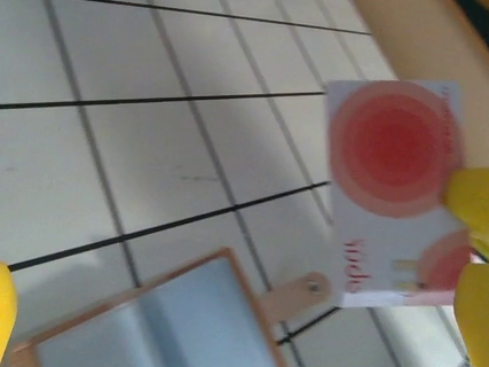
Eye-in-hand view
sideways alignment to the credit card near (395, 187): Right 0.062 meters.
range to the credit card near (395, 187): 0.171 meters.
